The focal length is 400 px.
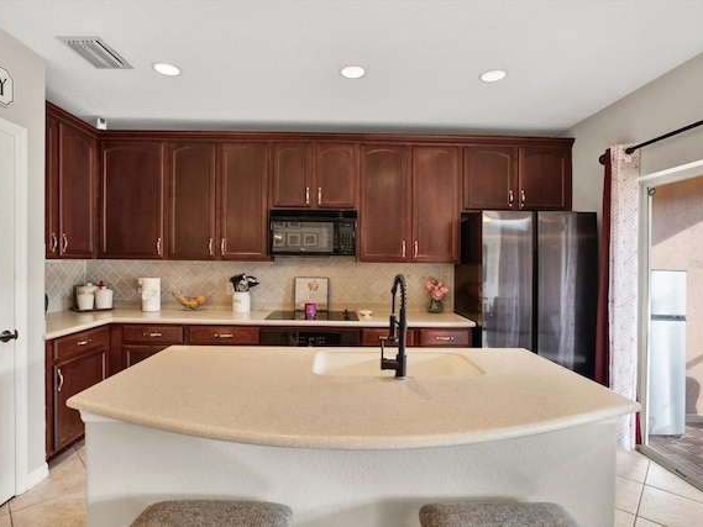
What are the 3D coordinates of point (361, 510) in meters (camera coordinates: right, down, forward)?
(0.03, 0.79, 1.28)

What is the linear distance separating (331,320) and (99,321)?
171cm

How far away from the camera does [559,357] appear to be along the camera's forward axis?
9.85ft

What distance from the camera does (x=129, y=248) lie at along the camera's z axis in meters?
3.33

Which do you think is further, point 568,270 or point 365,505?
point 568,270

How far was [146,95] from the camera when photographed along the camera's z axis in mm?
2823

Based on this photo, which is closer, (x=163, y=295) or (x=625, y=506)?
(x=625, y=506)

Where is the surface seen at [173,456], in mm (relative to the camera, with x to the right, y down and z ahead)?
(-569, 615, 1255)

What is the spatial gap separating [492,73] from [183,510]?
8.82 feet

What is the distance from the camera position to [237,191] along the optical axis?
3.37m

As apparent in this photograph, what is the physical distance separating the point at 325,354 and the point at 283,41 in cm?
166

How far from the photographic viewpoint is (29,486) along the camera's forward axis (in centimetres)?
221

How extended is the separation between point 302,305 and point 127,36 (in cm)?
236

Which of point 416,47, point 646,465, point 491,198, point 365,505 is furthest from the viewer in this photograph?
point 491,198

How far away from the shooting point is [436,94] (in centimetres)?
281

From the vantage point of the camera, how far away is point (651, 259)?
9.29 ft

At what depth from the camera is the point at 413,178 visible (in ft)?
11.3

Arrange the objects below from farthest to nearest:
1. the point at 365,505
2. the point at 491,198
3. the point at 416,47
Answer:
the point at 491,198 > the point at 416,47 > the point at 365,505

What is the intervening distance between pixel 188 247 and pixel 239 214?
52 cm

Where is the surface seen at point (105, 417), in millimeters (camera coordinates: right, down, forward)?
(-763, 479, 1212)

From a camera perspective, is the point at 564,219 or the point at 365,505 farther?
the point at 564,219

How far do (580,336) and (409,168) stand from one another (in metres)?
1.86

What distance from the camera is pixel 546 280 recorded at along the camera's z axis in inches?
118
